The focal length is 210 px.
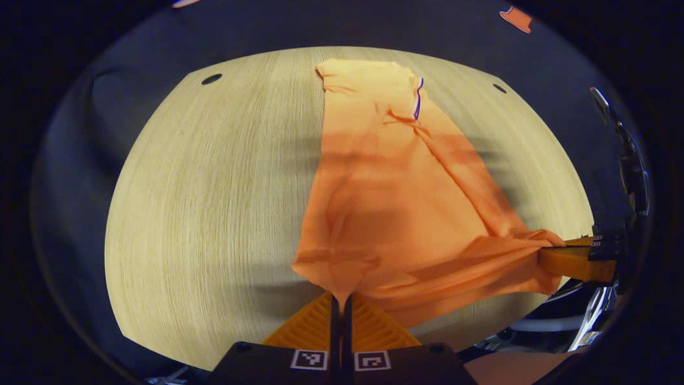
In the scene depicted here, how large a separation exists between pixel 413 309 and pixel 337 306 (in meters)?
0.08

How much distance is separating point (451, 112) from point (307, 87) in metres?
0.28

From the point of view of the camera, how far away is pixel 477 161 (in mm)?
256

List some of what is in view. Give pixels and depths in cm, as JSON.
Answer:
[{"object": "pale wood table", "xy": [206, 199], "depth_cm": 21.6}]

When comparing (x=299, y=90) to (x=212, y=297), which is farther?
(x=299, y=90)

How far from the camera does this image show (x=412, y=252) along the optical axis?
0.597 feet

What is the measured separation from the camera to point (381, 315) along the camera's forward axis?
0.11m

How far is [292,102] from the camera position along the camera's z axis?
12.52 inches

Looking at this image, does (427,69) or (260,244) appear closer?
(260,244)

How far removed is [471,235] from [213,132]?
1.339ft

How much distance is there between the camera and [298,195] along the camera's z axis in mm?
223

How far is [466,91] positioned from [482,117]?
14.4 centimetres

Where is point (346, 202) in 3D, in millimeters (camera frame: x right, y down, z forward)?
(5, 12, 211)

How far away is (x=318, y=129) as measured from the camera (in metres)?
0.28

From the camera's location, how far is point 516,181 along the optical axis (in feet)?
0.77

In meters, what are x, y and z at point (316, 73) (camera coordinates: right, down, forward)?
(-0.055, -0.307, 0.388)

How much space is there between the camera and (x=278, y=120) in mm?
291

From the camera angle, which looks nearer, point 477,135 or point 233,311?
point 233,311
